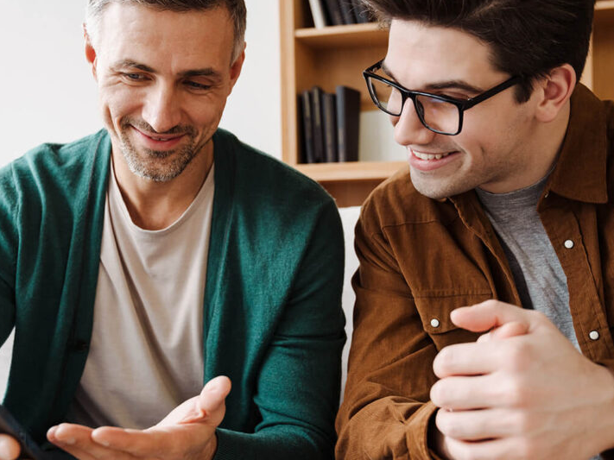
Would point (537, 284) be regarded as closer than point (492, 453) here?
No

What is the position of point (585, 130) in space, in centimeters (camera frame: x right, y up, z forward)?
(44, 16, 129)

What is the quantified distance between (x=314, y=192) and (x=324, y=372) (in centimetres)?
31

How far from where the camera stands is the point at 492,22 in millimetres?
1209

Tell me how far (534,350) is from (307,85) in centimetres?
214

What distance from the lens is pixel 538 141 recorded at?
4.20 ft

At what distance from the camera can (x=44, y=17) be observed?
3.04 meters

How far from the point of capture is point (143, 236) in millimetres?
1310

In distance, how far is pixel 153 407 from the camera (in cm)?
129

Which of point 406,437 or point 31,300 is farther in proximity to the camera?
point 31,300

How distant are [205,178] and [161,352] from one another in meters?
0.31

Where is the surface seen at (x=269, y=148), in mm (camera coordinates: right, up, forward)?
(-139, 296, 2941)

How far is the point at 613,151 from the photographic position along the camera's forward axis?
4.20 ft

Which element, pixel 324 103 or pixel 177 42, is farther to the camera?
pixel 324 103

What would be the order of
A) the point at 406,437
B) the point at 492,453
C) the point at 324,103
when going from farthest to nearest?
1. the point at 324,103
2. the point at 406,437
3. the point at 492,453

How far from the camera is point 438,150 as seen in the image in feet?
4.04

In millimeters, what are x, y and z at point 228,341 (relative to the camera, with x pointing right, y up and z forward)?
(-125, -177, 1274)

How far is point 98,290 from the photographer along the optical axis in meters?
1.31

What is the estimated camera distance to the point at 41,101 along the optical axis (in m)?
3.07

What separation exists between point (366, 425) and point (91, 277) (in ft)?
1.65

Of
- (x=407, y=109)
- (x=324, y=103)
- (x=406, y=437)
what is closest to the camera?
(x=406, y=437)

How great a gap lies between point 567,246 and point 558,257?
22 millimetres

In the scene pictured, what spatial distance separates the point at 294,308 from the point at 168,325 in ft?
0.68
